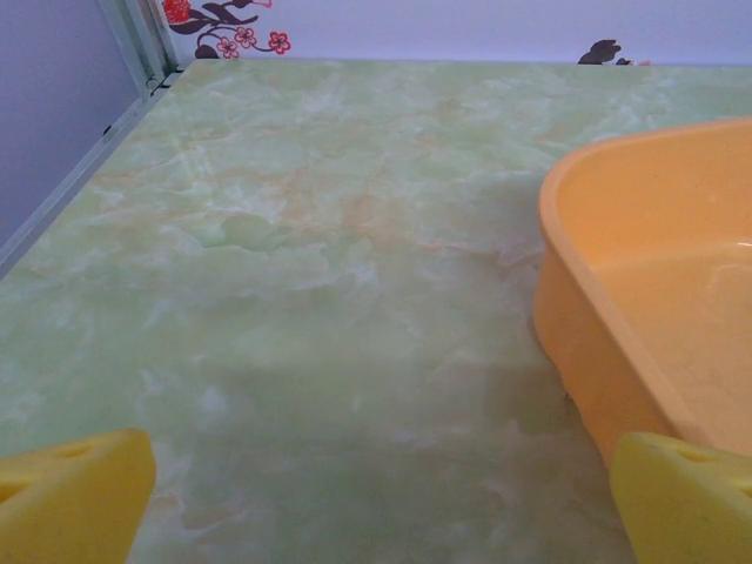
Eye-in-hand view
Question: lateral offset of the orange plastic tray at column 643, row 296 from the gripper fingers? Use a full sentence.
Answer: To be in line with the orange plastic tray at column 643, row 296, the fingertips should slide 0.114m right.

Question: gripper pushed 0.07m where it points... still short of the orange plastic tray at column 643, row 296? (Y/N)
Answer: Y

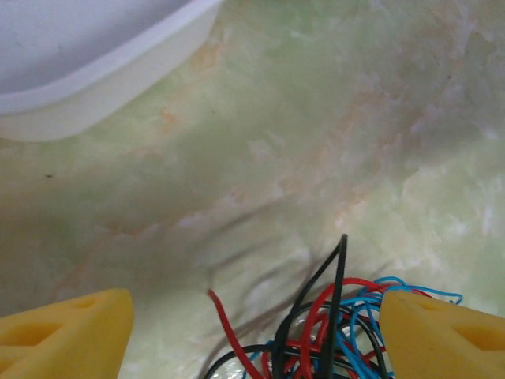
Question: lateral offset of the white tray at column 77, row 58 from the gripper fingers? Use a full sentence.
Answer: To be in line with the white tray at column 77, row 58, the fingertips should slide 0.094m left.

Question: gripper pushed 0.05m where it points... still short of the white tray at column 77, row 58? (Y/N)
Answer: Y

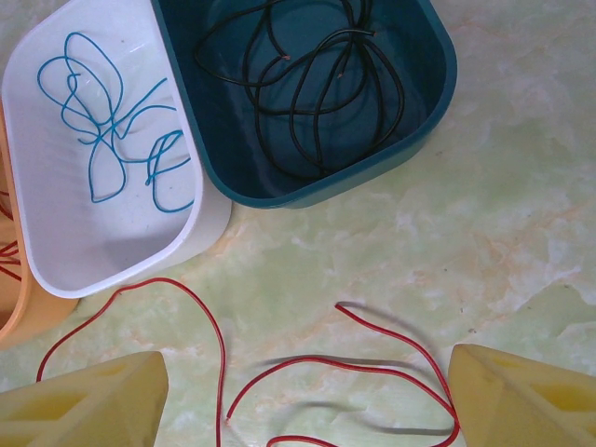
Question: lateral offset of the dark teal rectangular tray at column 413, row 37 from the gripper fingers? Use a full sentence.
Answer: To be in line with the dark teal rectangular tray at column 413, row 37, the fingertips should slide 0.072m right.

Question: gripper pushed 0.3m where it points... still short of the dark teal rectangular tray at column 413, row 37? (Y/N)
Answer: N

